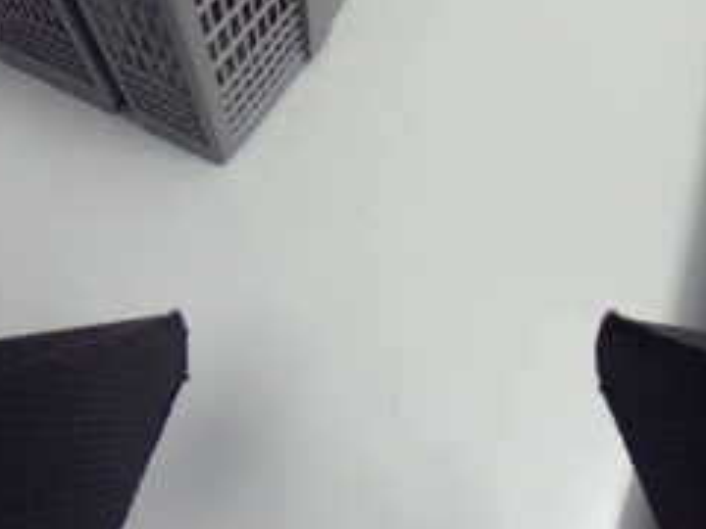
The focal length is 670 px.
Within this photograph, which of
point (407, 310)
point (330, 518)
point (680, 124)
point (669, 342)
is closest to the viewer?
point (669, 342)

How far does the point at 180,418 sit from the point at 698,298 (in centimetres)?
21.6

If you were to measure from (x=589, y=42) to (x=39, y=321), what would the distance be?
28.8 cm

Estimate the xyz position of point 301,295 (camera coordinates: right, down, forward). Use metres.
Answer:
(-0.020, 0.012, 0.264)

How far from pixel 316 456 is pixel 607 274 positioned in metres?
0.137

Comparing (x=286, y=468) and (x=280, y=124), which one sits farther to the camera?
(x=280, y=124)

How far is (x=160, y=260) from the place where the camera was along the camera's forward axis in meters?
0.270

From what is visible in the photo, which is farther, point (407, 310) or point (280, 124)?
point (280, 124)

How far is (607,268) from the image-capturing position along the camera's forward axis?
0.265 m

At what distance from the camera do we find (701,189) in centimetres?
27.6

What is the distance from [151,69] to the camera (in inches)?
9.25

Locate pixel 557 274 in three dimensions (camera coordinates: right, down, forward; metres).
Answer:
(0.083, 0.005, 0.264)

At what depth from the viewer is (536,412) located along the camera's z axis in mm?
246

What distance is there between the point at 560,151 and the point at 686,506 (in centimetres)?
22.9

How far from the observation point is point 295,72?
29.4 centimetres

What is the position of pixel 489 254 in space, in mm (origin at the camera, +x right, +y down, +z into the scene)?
(55, -4, 268)

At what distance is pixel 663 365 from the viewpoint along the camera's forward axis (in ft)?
0.274

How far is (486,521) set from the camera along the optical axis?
232 millimetres

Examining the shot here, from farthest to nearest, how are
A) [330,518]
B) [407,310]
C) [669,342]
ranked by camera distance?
[407,310], [330,518], [669,342]

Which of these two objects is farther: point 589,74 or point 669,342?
point 589,74

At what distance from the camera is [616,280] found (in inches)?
10.34

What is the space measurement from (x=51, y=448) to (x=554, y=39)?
302mm
